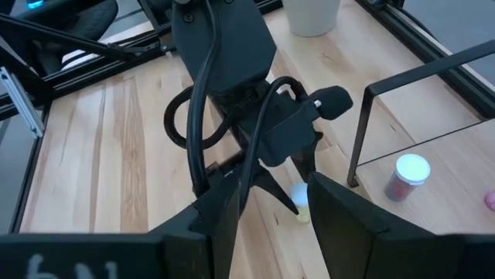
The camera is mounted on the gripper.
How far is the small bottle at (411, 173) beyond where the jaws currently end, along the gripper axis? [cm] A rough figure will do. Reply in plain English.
Around 10 centimetres to go.
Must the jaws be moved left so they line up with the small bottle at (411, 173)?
No.
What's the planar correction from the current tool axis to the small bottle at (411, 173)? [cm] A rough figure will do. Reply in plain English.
Move the gripper 13 centimetres right and 5 centimetres down.
